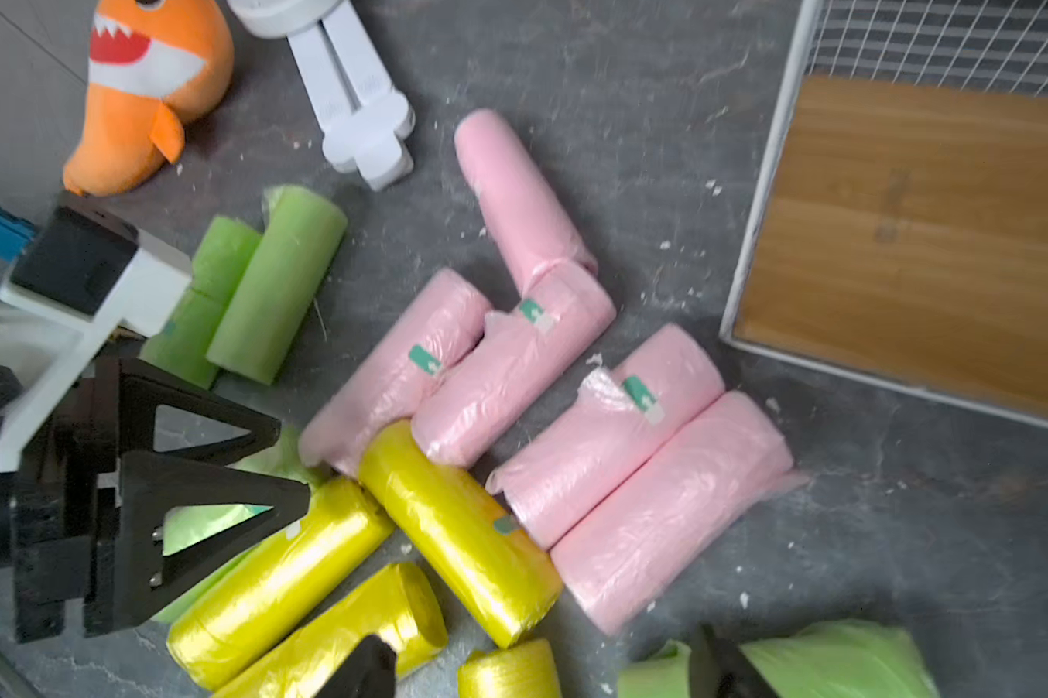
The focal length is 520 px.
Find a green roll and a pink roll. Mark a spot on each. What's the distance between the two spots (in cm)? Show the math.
Green roll: pixel (308, 222), depth: about 37.6 cm
Pink roll: pixel (633, 406), depth: about 27.5 cm
Difference in the image plane: about 24.7 cm
Depth difference = 37.6 - 27.5 = 10.1 cm
Straight-line distance = sqrt(difference in the image plane^2 + depth difference^2) = sqrt(24.7^2 + 10.1^2) = 26.7 cm
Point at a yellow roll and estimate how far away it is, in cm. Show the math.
Pixel: (483, 555)
Opposite edges: (381, 431), (539, 620)
Size in pixels = sqrt((539 - 381)^2 + (620 - 431)^2) = 246 px
Real size: about 13.0 cm
Distance = focal length * real size / size in pixels = 520 * 13.0 / 246 = 27.5 cm
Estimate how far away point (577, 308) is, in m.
0.301
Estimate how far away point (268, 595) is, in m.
0.300
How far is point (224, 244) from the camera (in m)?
0.381
